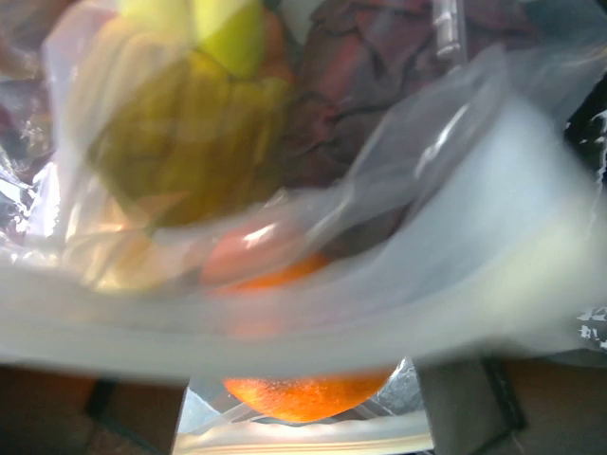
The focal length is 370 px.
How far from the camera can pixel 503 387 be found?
0.215 ft

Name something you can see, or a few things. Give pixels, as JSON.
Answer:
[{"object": "orange fruit", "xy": [303, 392]}]

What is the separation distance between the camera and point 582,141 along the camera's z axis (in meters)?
0.098

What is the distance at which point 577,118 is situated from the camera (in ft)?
0.316

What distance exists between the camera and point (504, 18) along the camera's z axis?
0.312ft

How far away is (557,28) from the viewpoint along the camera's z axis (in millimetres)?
91
